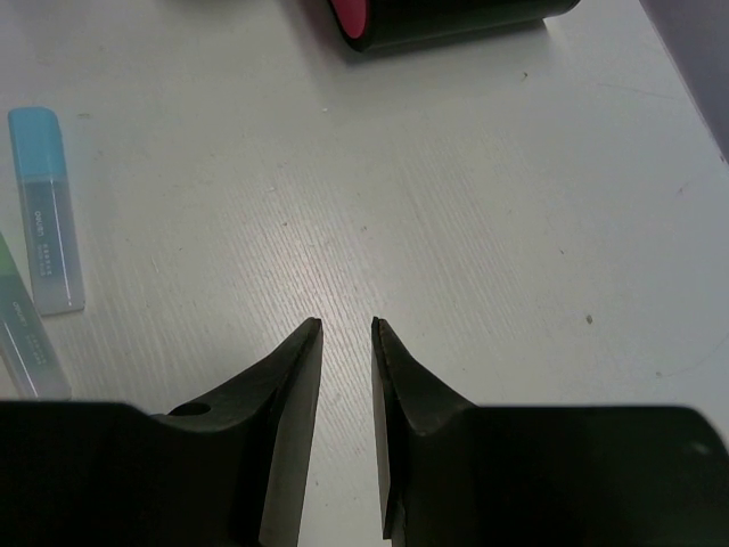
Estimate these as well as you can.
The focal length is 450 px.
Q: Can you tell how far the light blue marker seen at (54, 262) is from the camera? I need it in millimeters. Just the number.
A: 250
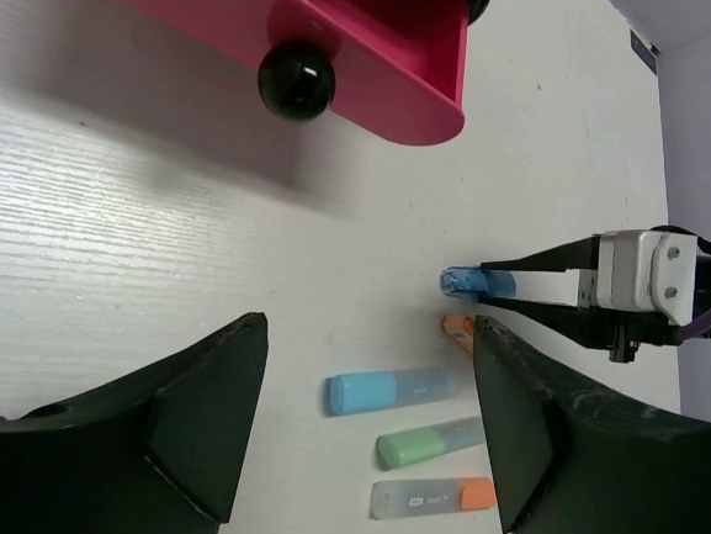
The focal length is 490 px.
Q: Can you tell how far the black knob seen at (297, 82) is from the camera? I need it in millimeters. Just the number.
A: 183
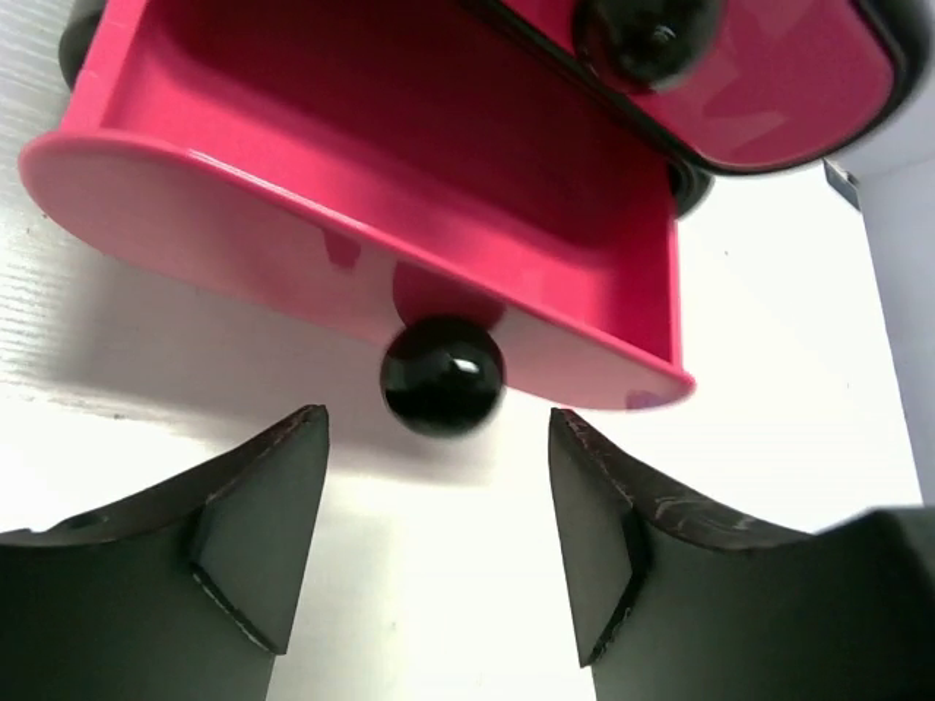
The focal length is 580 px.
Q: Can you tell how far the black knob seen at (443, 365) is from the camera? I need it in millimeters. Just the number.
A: 131
